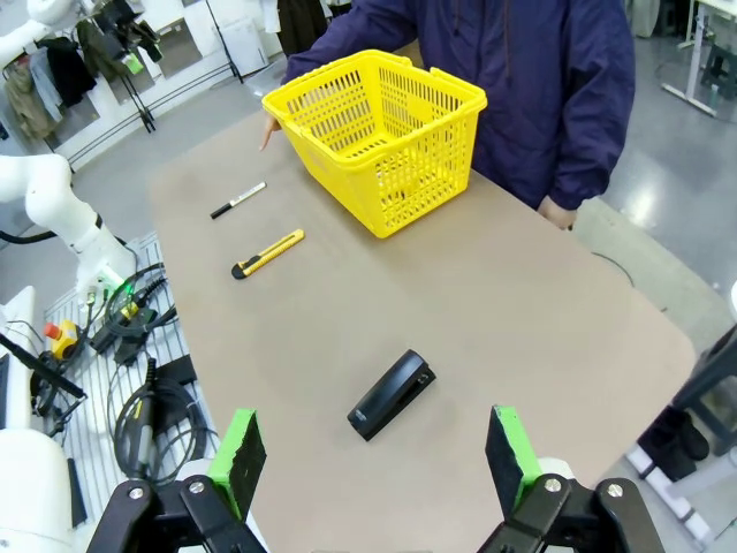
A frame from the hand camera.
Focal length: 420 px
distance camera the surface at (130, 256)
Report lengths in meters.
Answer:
Around 1.014 meters.
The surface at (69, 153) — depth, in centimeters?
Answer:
Estimated at 333.2 centimeters.
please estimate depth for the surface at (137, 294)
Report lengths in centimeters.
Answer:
About 93.8 centimeters.
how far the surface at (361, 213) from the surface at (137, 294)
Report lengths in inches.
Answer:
It's about 25.4 inches.
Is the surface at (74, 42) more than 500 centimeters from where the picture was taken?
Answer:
no
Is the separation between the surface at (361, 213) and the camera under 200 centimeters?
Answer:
yes
